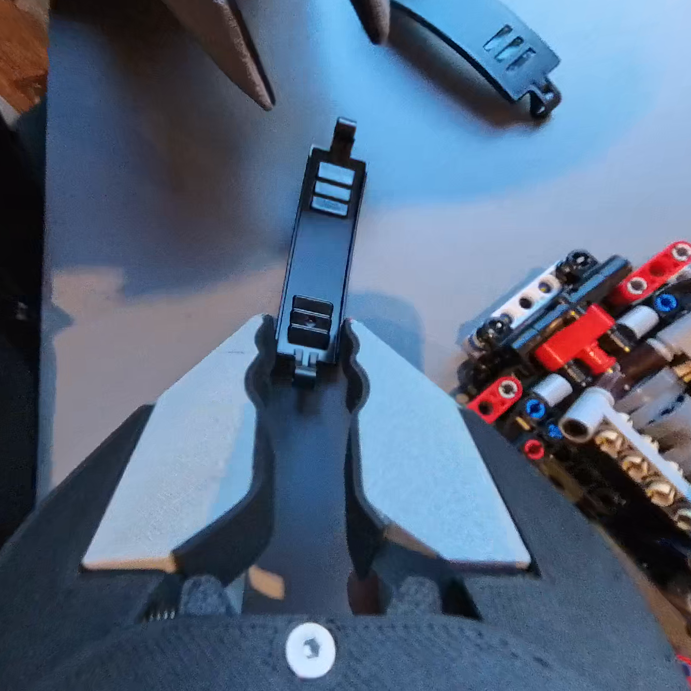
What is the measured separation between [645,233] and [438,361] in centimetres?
8.7

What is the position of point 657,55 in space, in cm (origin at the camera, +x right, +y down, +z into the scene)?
(11.8, -11.1, 17.8)

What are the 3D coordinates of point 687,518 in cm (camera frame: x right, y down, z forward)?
(8.2, 4.3, 10.8)

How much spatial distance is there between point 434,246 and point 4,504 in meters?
0.193

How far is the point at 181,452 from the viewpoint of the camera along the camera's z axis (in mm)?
79

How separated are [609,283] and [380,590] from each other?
4.57 inches

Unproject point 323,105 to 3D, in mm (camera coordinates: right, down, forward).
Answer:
(-11, -100, 182)

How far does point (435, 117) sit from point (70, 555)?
0.617ft

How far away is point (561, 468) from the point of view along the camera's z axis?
0.126 m

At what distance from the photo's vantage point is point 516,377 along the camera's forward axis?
0.440 feet

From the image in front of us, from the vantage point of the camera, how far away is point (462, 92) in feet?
0.589

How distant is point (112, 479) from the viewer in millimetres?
72

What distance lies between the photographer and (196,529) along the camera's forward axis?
0.064m

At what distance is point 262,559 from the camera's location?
5.54 inches

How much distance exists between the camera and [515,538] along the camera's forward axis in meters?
0.068

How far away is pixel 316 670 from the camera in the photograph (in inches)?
1.87
